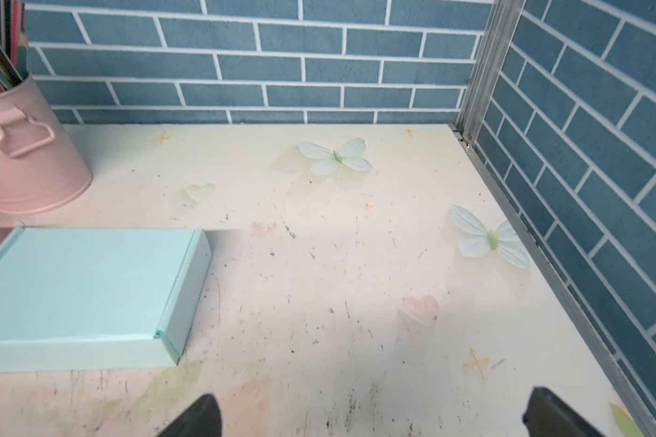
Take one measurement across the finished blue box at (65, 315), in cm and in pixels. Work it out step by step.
True size ≈ 11.5 cm
Edge pixels: (65, 229), (65, 369)
Size in pixels = 369 - 229 = 140 px
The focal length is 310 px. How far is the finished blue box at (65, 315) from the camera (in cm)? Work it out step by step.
Depth = focal length · true size / size in pixels = 310 · 11.5 / 140 = 25.5 cm
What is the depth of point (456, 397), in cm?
26.6
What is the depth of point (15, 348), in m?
0.22
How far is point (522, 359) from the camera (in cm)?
29.3
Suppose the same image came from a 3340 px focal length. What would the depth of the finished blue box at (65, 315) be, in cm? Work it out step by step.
Depth = focal length · true size / size in pixels = 3340 · 11.5 / 140 = 274.4 cm
